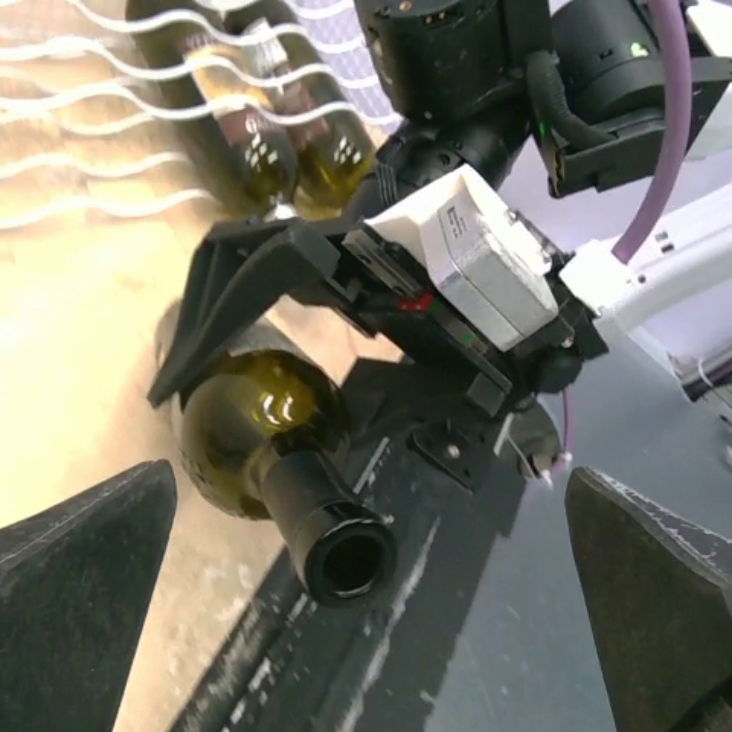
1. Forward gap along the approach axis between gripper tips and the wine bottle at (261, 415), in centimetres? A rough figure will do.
8 cm.
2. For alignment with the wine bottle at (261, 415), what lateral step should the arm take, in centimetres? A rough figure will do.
Left: 5 cm.
